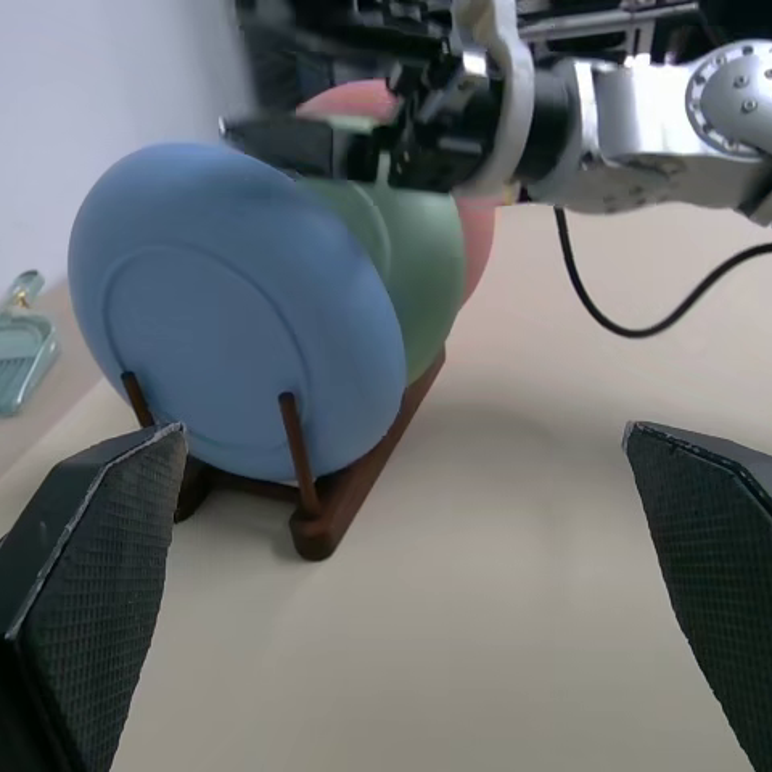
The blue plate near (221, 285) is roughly 17.4cm across.
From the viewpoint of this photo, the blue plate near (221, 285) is 27.1cm away.
